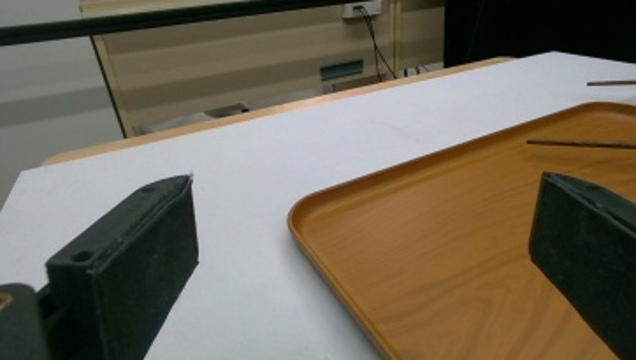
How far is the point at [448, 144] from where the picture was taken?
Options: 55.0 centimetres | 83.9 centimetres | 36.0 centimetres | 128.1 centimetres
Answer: 36.0 centimetres
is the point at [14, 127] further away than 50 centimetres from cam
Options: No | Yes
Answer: Yes
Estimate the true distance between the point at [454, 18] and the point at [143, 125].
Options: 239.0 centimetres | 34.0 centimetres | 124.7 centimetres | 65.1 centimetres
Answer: 124.7 centimetres
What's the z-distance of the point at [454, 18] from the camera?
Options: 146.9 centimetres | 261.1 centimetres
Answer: 146.9 centimetres
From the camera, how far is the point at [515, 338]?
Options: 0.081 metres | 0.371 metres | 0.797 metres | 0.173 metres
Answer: 0.173 metres
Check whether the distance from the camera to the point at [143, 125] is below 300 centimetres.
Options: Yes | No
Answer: Yes
